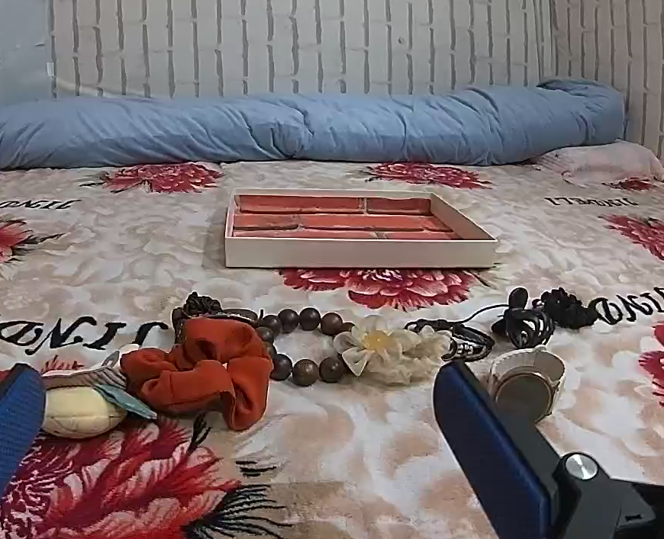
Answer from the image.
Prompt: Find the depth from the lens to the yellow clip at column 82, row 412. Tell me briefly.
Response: Approximately 228 millimeters.

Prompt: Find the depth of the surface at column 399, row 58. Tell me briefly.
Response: Approximately 1485 millimeters.

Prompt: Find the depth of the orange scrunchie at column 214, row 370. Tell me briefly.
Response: Approximately 278 millimeters.

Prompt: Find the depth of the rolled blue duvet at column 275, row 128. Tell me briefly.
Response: Approximately 1081 millimeters.

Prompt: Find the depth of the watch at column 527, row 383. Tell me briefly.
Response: Approximately 290 millimeters.

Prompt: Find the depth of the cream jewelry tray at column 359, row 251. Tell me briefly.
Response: Approximately 532 millimeters.

